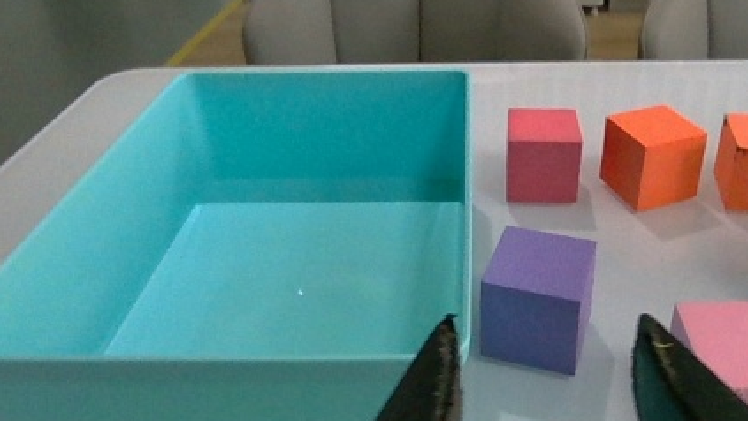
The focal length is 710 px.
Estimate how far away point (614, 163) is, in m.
0.581
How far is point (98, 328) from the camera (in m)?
0.433
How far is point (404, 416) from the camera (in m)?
0.078
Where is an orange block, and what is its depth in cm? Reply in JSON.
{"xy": [653, 147], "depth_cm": 54.0}
